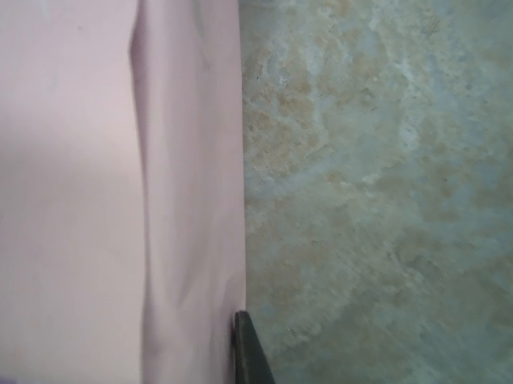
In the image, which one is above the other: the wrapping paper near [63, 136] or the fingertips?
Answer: In the image, the wrapping paper near [63, 136] is above the fingertips.
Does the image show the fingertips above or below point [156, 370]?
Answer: The fingertips appear above point [156, 370] in the image.
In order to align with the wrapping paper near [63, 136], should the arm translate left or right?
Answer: Left!
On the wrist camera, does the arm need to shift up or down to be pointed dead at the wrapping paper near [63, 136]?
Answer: It's up.
